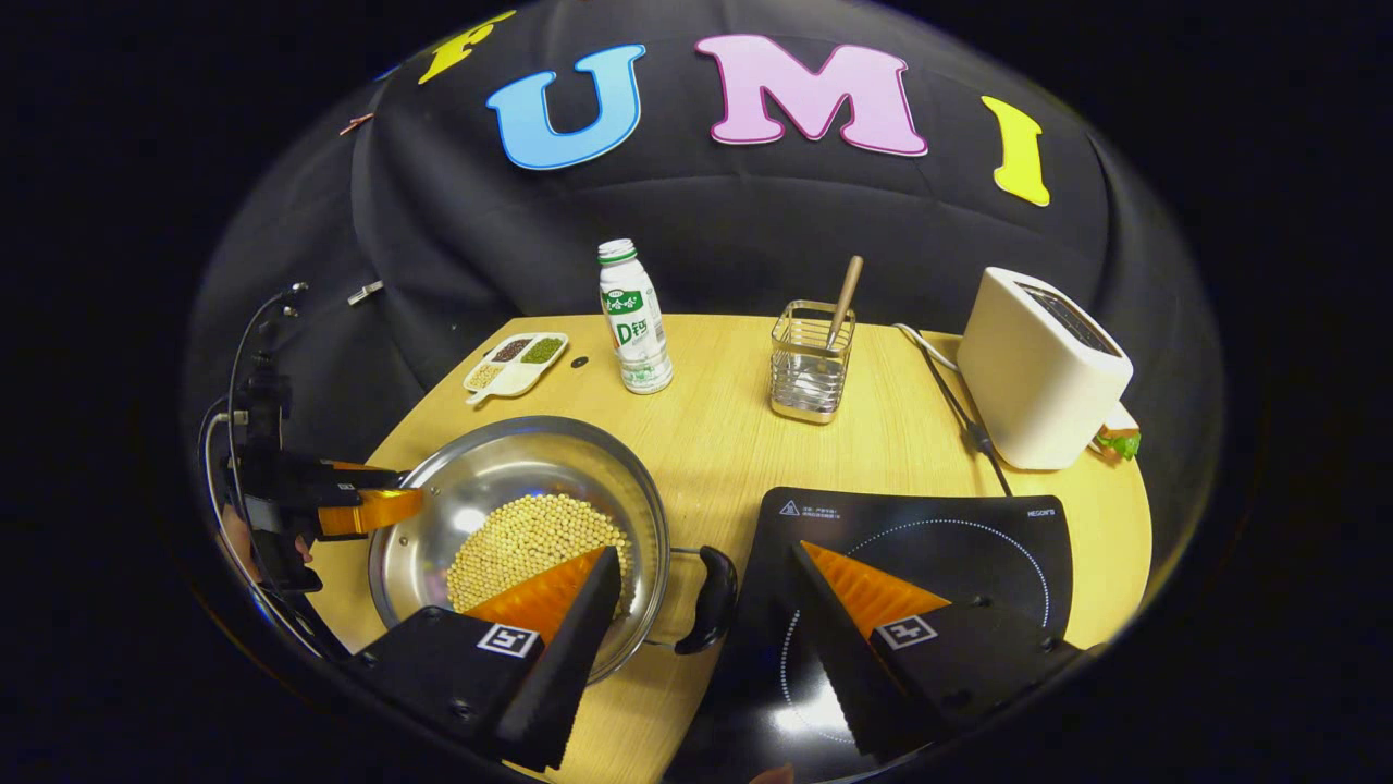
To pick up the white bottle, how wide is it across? 2.4 inches
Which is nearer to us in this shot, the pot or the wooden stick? The pot
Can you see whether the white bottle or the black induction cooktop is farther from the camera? The white bottle
